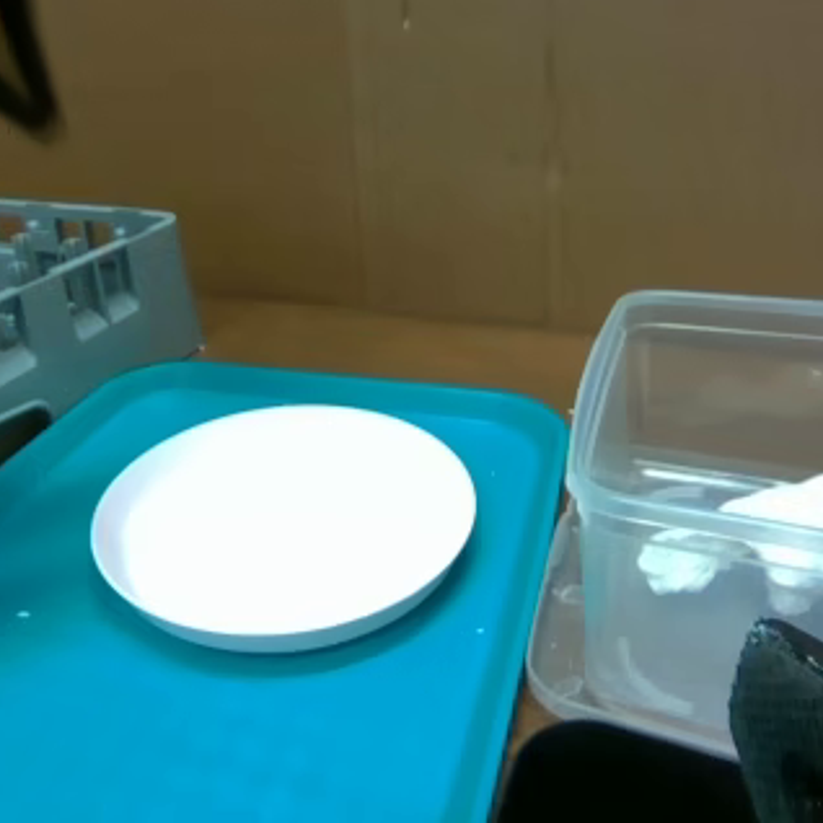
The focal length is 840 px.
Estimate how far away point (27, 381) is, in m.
0.510
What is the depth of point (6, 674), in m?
0.350
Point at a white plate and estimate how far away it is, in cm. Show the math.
Position in the image: (280, 526)
Opposite edges: (94, 529), (469, 529)
Apparent span = 469 − 94 = 375 px
Physical span ≈ 18.2 cm
Depth = focal length × physical span ÷ apparent span = 840 × 18.2 ÷ 375 = 40.8 cm
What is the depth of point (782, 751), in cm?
8.5
